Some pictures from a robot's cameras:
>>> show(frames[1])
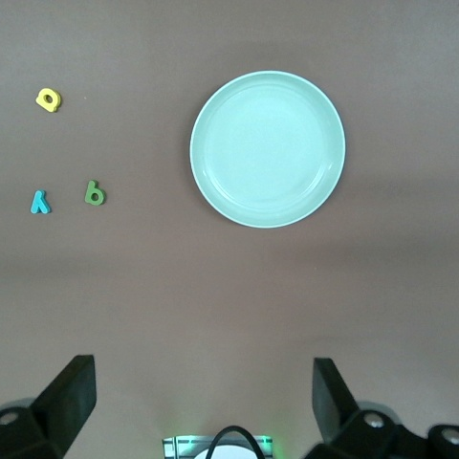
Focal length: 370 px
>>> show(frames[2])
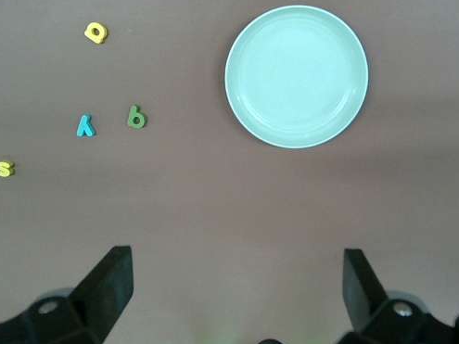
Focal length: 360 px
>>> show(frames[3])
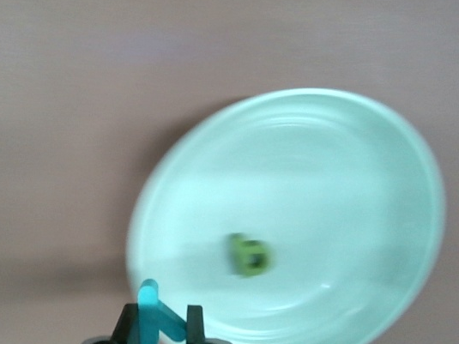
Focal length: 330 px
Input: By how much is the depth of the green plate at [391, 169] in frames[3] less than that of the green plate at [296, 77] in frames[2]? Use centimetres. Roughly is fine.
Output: 31
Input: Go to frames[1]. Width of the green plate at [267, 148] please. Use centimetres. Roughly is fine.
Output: 20
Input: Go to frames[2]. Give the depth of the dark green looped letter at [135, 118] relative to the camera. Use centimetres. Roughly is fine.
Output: 54
